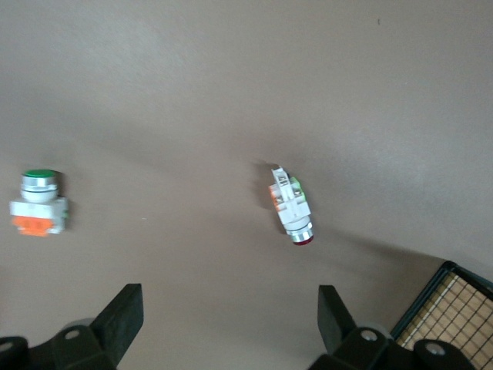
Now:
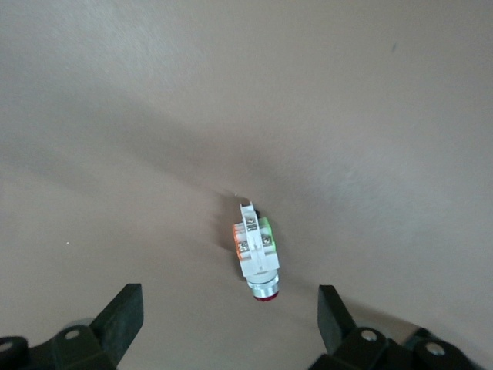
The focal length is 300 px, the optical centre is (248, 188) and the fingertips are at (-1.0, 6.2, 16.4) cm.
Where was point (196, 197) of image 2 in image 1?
[236, 169]
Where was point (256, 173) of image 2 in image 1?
[281, 142]
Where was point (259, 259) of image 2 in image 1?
[293, 208]
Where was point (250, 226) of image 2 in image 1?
[282, 182]
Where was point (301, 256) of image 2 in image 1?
[328, 206]
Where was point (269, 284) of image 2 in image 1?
[304, 229]
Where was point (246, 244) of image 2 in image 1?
[281, 197]
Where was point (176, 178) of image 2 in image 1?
[219, 156]
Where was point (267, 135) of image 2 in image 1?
[285, 111]
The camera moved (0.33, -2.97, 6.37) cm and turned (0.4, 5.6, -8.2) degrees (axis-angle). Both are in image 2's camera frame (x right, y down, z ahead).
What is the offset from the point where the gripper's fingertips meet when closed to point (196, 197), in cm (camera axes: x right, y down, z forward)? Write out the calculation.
In image 1: (236, 169)
Lens distortion: small
Without the rotation = (236, 169) rotated by (-0.4, -5.6, 8.2) degrees = (209, 167)
Shift in y = 167 − 197 = -30 px
Pixels from centre = 167 − 188 = -21 px
Depth = (focal length × move down − pixels from centre × move ahead) / shift = (300 × (-2.97) − (-21) × 6.37) / (-30) = (-891 − (-133.77)) / (-30) = -757.23 / (-30) = 25.2 cm
Right of the camera = (x − centre x) × depth / focal length = (196 − 248) × 25.2 / 300 = -4.4 cm
Down from the camera = (y − centre y) × depth / focal length = (197 − 188) × 25.2 / 300 = 0.8 cm
Offset = (right, down, depth) − fingertips = (-4.4, 0.8, 25.2) − (-1.0, 6.2, 16.4) = (-3.4, -5.4, 8.8) cm
Would the fingertips close on that exact spot? no
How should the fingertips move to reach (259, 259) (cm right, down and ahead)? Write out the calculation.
In image 1: (293, 208)
Lens distortion: small
Without the rotation = (293, 208) rotated by (-0.4, -5.6, 8.2) degrees = (260, 214)
Shift in y = 214 − 259 = -45 px
Pixels from centre = 214 − 188 = 26 px
Depth = (focal length × move down − pixels from centre × move ahead) / shift = (300 × (-2.97) − 26 × 6.37) / (-45) = (-891 − 165.62) / (-45) = -1056.62 / (-45) = 23.5 cm
Right of the camera = (x − centre x) × depth / focal length = (259 − 248) × 23.5 / 300 = 0.9 cm
Down from the camera = (y − centre y) × depth / focal length = (259 − 188) × 23.5 / 300 = 5.6 cm
Offset = (right, down, depth) − fingertips = (0.9, 5.6, 23.5) − (-1.0, 6.2, 16.4) = (1.9, -0.6, 7.1) cm
Would the fingertips close on that exact spot? no
